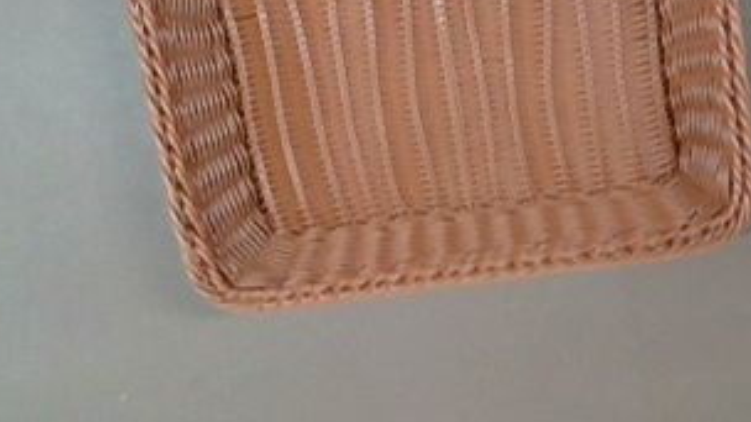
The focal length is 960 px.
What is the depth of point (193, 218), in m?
0.570
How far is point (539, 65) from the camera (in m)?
0.608
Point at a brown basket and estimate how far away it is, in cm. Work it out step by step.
Position in the image: (440, 67)
Edges: (152, 113), (739, 27)
Size in the image = sqrt((739 - 152)^2 + (113 - 27)^2) = 593 px
Actual size ≈ 34.4 cm
Depth = focal length * actual size / size in the image = 960 * 34.4 / 593 = 55.7 cm
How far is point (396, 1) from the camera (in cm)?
60.2
